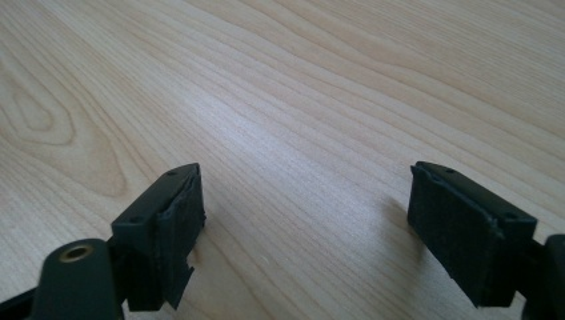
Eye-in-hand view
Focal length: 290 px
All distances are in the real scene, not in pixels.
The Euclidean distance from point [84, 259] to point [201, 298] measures 4.6 cm.
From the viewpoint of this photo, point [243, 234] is 10.1 cm away.
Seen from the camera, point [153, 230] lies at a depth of 6.1 cm.
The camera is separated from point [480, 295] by 6.2 cm.
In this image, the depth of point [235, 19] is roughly 16.1 cm.
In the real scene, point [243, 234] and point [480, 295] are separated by 6.9 cm, point to point.
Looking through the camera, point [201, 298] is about 9.1 cm away.
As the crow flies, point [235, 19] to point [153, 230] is 13.6 cm.
